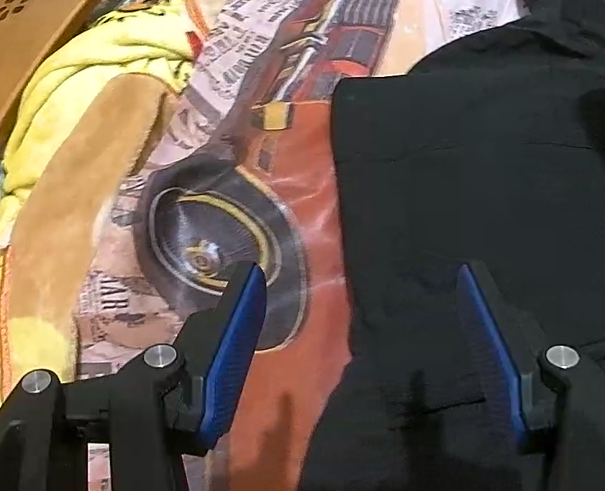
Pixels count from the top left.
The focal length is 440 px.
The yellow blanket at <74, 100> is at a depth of 0.301 metres.
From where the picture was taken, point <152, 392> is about 0.077 metres away.
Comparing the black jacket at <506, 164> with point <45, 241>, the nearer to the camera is the black jacket at <506, 164>.
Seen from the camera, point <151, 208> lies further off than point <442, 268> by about 0.071 metres.
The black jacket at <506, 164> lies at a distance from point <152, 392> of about 0.227 metres.
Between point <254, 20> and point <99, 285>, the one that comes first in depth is point <99, 285>.
